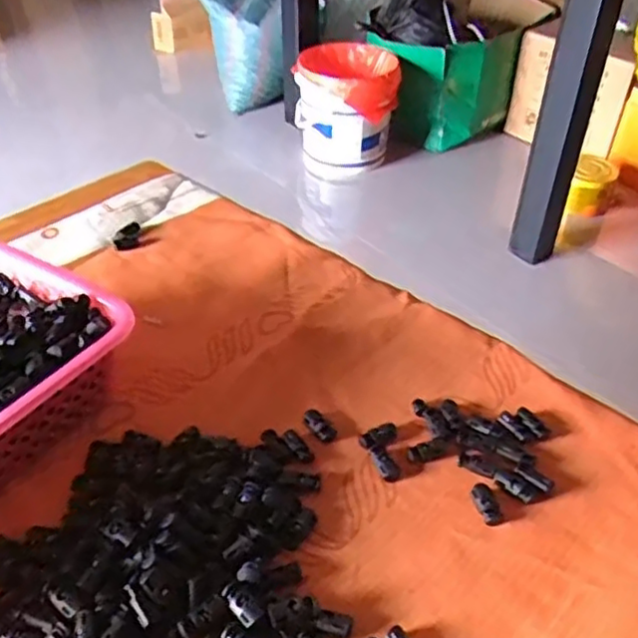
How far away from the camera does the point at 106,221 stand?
0.692m

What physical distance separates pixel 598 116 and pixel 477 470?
63.02 inches

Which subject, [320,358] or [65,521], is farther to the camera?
[320,358]

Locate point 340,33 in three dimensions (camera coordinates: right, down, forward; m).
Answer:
(0.066, -0.882, 2.075)

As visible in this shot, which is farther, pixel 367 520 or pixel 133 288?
pixel 133 288

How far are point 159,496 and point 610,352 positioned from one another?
1.531m

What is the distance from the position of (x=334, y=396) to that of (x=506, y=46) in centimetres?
149.7

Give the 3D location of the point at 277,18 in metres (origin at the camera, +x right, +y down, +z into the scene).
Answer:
(-0.118, -0.856, 1.913)

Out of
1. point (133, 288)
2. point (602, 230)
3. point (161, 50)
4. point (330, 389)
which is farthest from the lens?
point (161, 50)

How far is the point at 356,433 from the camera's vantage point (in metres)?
0.491

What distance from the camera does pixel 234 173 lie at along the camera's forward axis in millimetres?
2154

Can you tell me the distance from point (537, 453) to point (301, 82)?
4.466ft

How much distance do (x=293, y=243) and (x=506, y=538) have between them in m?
0.351

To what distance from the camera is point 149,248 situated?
67.0cm

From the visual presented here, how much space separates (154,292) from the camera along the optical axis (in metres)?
0.628

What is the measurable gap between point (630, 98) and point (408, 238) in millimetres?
652

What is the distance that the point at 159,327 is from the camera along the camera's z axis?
58.0 cm

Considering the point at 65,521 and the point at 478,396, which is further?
the point at 478,396

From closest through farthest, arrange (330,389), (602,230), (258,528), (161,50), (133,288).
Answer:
(258,528) < (330,389) < (133,288) < (602,230) < (161,50)

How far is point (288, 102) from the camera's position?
1.934 m

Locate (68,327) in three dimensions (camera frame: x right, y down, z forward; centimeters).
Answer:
(-17.3, 0.6, 46.3)

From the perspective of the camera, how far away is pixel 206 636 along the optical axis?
0.364 metres

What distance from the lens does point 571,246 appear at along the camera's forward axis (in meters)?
1.713
